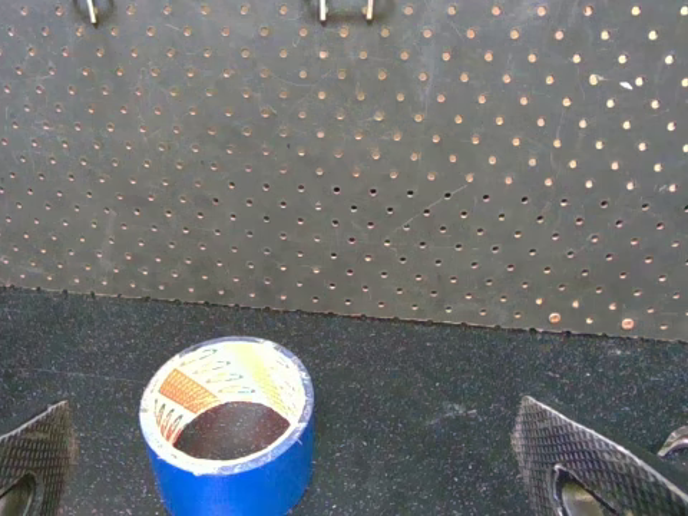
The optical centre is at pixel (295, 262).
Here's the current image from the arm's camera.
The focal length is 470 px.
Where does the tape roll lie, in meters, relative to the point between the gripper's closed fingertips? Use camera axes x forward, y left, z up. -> (0.197, 0.044, -0.062)
